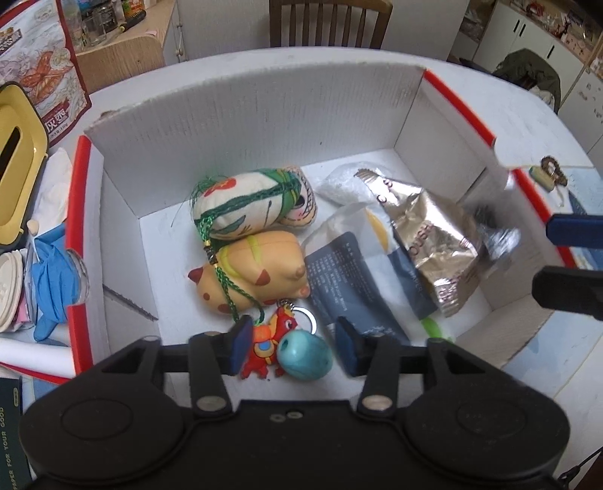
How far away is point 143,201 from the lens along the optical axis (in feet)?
0.691

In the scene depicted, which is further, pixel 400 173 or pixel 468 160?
pixel 400 173

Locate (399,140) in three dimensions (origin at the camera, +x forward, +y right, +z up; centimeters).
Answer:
(26.6, 10.9, 12.5)

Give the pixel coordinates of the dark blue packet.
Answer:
[350, 279]

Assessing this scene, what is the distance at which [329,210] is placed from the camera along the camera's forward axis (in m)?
0.242

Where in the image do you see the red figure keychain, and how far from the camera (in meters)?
(268, 348), 0.176 meters

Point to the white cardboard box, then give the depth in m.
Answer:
(241,112), 0.183 m

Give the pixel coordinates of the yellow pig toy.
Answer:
(256, 271)

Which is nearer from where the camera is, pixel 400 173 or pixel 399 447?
pixel 399 447

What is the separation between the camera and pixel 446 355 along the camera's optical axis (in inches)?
3.28

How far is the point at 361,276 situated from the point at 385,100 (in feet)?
0.541

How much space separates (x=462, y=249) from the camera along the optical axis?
0.460 ft

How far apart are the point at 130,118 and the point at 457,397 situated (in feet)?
0.700

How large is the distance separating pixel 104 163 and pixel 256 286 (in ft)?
0.469

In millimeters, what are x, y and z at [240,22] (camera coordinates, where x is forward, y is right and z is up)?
(741, -203, 856)

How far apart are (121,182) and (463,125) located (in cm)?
27.2

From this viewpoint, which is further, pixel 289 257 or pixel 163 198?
pixel 163 198

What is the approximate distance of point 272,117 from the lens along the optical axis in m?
0.197

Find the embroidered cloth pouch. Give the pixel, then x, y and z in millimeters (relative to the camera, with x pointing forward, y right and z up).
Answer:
(252,203), at (162, -26, 32)

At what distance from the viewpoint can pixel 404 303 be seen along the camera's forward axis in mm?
151

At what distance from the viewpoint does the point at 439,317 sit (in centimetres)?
14.8

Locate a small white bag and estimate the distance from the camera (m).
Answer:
[347,185], 0.221 m

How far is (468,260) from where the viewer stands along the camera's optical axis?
0.454ft
